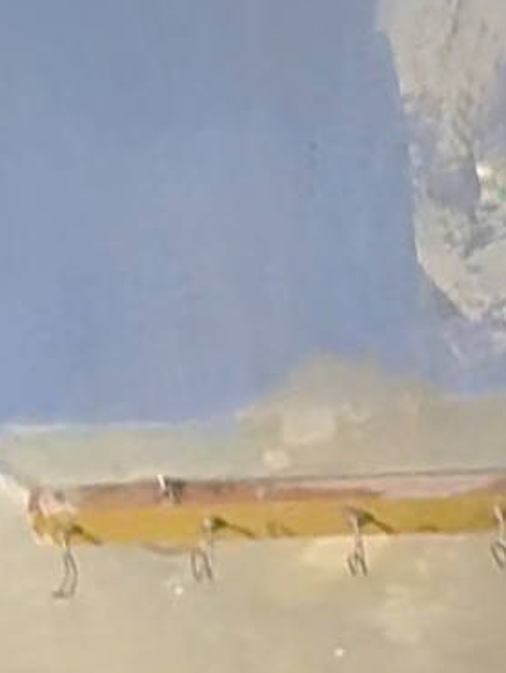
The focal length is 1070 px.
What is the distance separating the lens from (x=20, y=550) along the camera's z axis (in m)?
0.717

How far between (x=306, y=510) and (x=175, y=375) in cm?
12.5

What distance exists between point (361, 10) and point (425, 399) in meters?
0.239

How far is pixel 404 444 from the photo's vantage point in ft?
2.007

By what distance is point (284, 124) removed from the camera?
1.528 feet

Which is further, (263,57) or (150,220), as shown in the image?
(150,220)

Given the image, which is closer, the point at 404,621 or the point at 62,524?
the point at 62,524

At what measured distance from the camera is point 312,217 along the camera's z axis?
1.638ft

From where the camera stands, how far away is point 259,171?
0.481 m

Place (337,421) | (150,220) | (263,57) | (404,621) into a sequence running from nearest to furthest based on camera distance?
(263,57) < (150,220) < (337,421) < (404,621)

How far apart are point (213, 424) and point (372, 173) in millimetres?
198

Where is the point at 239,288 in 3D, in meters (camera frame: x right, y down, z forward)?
(-0.006, -0.023, 0.527)

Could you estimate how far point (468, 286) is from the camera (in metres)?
0.531

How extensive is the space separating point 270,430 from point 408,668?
300 millimetres

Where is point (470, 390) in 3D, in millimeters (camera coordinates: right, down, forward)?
(120, 30, 584)

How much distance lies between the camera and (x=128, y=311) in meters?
0.553

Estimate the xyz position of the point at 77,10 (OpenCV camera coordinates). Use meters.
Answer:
(-0.070, -0.131, 0.442)

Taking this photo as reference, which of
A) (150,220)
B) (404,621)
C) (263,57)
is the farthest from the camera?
(404,621)

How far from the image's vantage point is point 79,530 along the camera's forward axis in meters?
0.655

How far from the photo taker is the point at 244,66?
446mm

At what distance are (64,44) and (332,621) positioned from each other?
0.464 m

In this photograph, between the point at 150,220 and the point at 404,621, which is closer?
the point at 150,220

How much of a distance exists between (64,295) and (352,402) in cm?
16.6
